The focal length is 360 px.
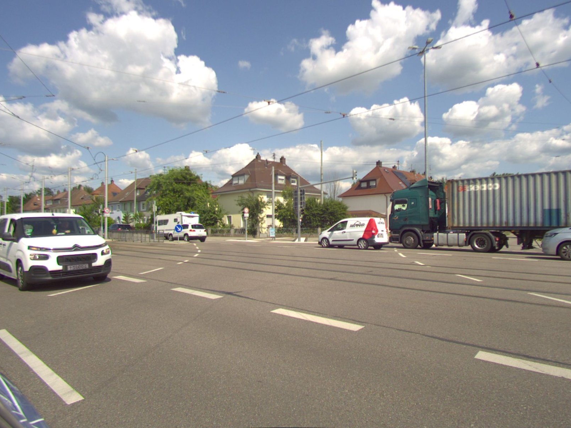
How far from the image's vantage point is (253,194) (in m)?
47.2

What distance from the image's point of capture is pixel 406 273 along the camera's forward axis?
1029cm

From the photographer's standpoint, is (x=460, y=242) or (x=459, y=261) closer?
(x=459, y=261)

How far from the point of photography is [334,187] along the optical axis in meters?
50.0

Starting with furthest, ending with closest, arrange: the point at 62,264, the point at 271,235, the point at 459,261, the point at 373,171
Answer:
the point at 373,171, the point at 271,235, the point at 459,261, the point at 62,264

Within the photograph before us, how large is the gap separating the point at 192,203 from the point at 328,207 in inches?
788

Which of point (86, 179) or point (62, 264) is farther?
point (86, 179)

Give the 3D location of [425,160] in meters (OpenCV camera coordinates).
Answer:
(10.14, -3.78, 25.64)

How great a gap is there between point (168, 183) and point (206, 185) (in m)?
6.19

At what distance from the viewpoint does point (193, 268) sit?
476 inches

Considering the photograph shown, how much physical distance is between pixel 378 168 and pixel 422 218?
132 feet

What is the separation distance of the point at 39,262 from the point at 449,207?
63.2ft

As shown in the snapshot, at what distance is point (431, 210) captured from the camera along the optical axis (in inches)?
760

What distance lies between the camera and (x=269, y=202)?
42.8 meters

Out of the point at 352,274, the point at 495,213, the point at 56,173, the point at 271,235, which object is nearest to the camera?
the point at 352,274

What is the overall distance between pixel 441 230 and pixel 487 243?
2.29 meters

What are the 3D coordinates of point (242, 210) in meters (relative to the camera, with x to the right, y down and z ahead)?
(-5.36, -0.39, 44.35)

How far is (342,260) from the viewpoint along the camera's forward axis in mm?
14403

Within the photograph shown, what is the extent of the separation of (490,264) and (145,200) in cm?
6135

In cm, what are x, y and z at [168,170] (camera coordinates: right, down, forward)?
(-1666, -600, 5106)

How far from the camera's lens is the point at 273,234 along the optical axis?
126 ft

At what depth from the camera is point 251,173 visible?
5020 cm

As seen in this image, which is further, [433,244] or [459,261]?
[433,244]
